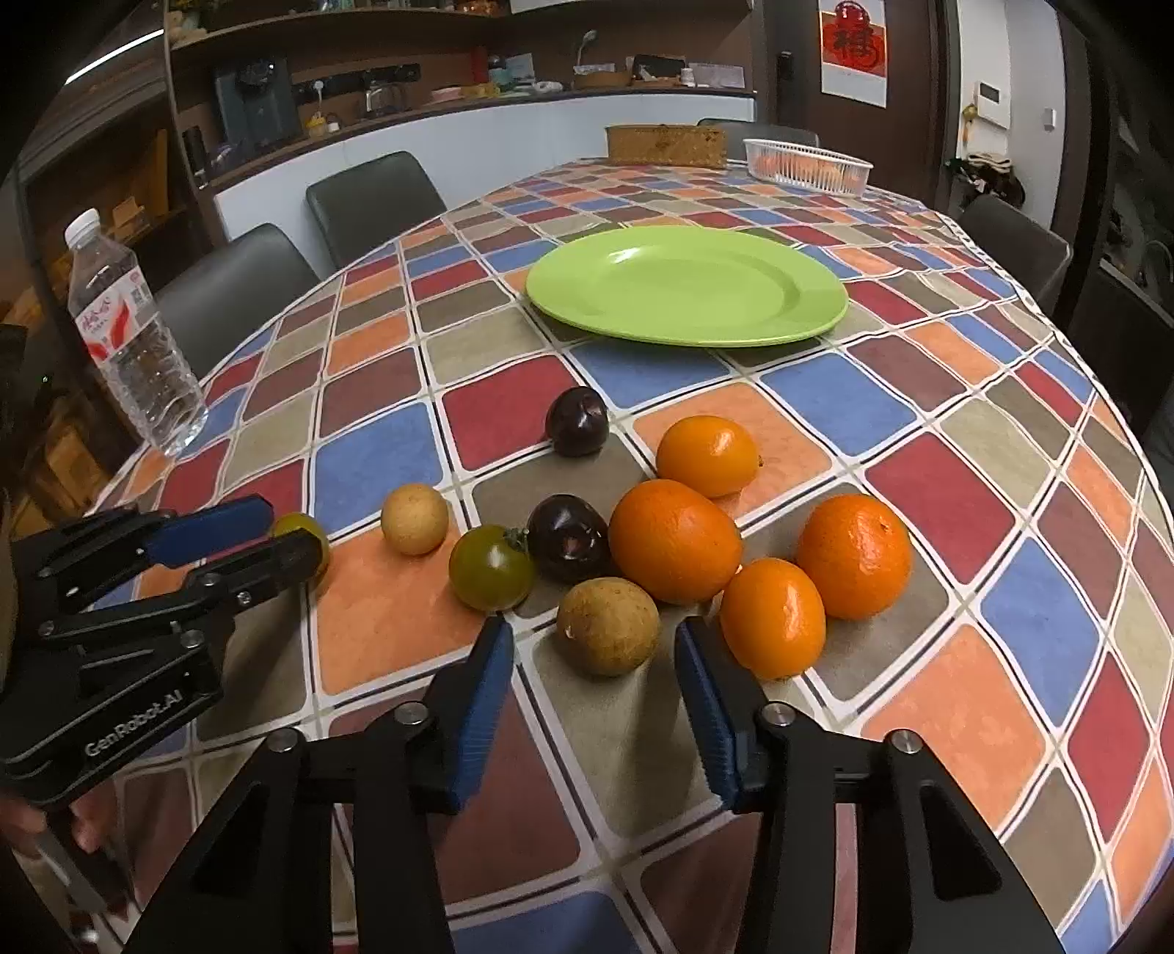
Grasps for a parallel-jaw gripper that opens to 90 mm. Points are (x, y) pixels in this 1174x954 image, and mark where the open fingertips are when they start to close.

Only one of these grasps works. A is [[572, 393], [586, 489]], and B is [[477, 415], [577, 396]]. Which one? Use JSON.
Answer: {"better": "A", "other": "misses"}

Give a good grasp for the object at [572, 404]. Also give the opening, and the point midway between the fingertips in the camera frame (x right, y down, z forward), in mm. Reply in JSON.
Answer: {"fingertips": [[522, 444], [634, 427]], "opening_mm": 49, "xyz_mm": [-7, -30, 191]}

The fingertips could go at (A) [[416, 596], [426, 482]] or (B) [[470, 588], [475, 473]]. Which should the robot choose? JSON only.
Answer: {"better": "A", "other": "slips"}

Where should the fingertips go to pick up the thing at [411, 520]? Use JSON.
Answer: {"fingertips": [[371, 568], [475, 500]]}

